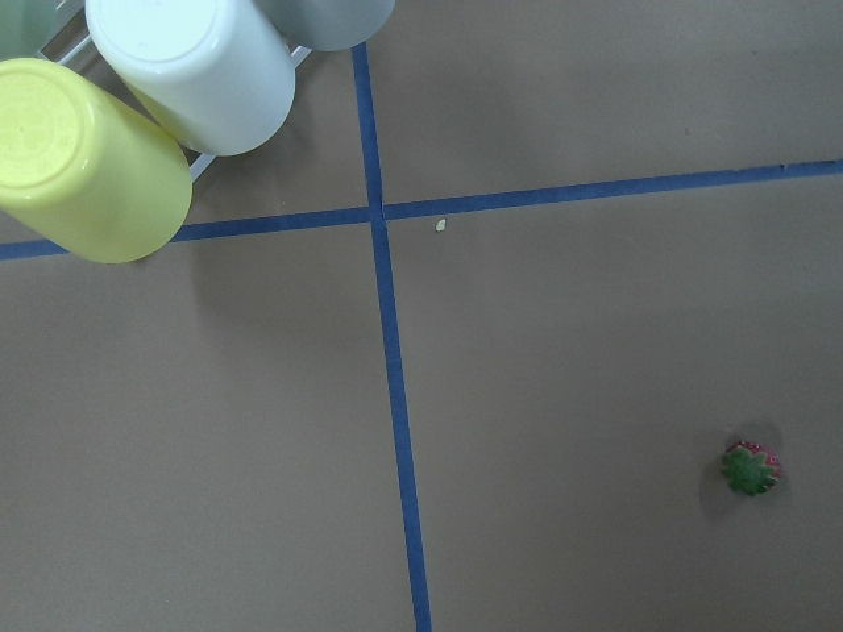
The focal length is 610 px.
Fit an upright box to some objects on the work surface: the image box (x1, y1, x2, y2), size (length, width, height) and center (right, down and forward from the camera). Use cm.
1. red strawberry: [722, 441, 781, 495]; [2.8, 2.7, 2.4]; [19.9, 9.2, 37.4] cm

